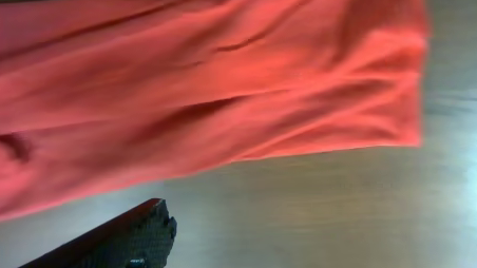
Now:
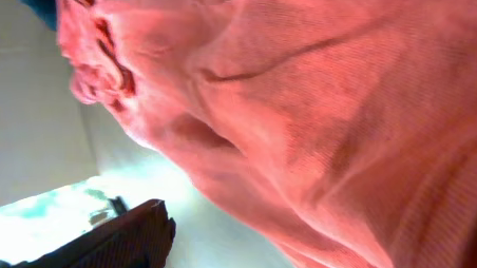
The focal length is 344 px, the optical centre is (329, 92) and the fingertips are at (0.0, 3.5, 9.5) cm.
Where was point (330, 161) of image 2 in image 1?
[335, 44]
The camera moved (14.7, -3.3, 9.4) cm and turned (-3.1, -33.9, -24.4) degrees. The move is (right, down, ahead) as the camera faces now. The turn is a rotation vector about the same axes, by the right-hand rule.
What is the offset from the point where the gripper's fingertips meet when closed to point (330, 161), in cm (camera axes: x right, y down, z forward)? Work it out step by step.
In image 1: (335, 44)
Lens distortion: small
Corrected for the turn = (335, 44) rotated by (3.1, 33.9, 24.4) degrees = (595, 71)
Parallax in x = 595 - 330 = 265 px
Pixels from centre = 595 - 329 = 266 px
Depth = (focal length * move right - pixels from centre * move ahead) / parallax = (344 * 14.7 - 266 * 9.4) / 265 = (5056.8 - 2500.4) / 265 = 2556.4 / 265 = 9.6 cm
Right of the camera = (x - centre x) * depth / focal length = (330 - 329) * 9.6 / 344 = 0.0 cm
Down from the camera = (y - centre y) * depth / focal length = (161 - 92) * 9.6 / 344 = 1.9 cm
From the fingertips = (right, down, depth) - fingertips = (0.0, 1.9, 9.6) - (0.0, 3.5, 9.5) = (0.0, -1.6, 0.1) cm
Between the fingers? maybe
